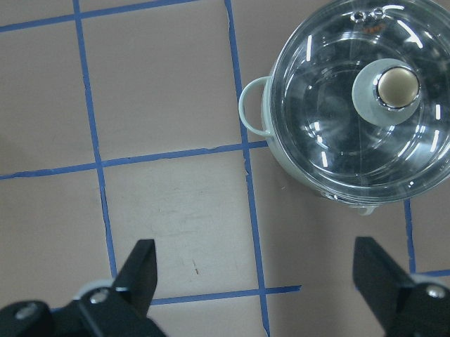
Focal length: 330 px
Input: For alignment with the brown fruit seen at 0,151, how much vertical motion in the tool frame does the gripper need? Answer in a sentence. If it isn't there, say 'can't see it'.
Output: can't see it
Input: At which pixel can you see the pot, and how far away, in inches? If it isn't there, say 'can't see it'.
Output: 337,133, 18.3 in
